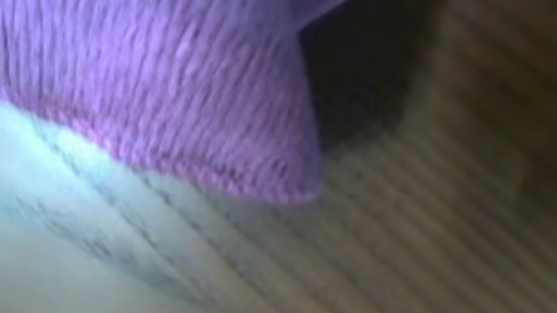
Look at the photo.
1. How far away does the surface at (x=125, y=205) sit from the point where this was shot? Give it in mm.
141 millimeters
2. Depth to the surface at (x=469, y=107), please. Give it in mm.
120 millimeters
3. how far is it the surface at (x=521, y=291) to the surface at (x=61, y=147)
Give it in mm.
106 millimeters
